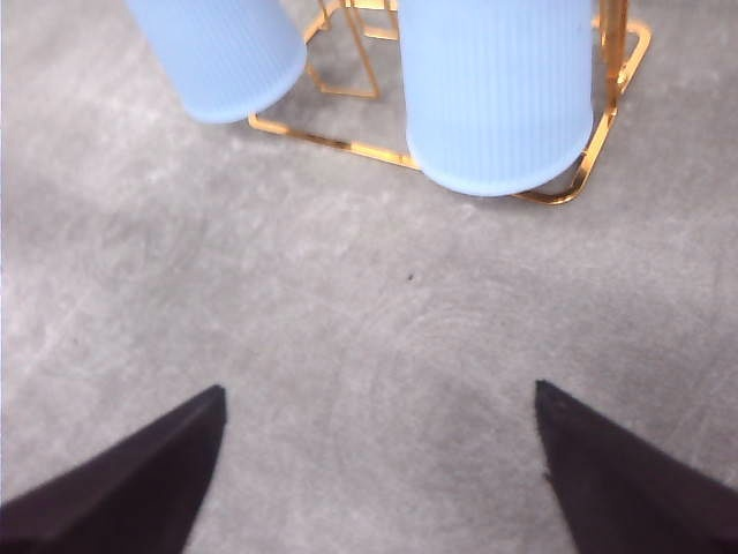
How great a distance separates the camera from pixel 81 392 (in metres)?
0.290

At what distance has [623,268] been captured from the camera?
23.1 cm

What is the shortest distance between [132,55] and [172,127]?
12.6 centimetres

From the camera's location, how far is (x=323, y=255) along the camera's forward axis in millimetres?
286

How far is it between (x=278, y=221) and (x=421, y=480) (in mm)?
169

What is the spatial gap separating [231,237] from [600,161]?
209 mm

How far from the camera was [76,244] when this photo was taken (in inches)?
13.96

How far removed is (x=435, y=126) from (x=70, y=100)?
38.9cm

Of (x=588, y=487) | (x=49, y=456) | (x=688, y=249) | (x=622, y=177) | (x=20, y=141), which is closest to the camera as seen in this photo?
(x=588, y=487)

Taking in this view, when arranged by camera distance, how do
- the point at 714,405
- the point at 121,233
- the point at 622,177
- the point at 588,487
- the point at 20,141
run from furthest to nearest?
the point at 20,141
the point at 121,233
the point at 622,177
the point at 714,405
the point at 588,487

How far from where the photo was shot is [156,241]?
33.2cm

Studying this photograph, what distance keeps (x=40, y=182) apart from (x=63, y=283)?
0.116 m

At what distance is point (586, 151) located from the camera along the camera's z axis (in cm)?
26.3

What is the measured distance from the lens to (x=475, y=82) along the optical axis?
18.5 cm

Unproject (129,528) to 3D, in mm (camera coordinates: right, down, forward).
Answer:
(-40, 40, 83)

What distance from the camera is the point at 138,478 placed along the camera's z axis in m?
0.085

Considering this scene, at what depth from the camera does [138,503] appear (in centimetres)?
8.6

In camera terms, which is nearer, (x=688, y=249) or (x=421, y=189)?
(x=688, y=249)

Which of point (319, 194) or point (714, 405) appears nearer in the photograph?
point (714, 405)

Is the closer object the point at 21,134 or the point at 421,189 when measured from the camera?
the point at 421,189

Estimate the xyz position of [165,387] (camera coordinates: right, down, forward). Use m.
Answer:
(-0.112, 0.059, 0.275)

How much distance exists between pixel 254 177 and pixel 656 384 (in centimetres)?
25.1

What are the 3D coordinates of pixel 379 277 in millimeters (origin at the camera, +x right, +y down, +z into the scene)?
(1, 1, 267)
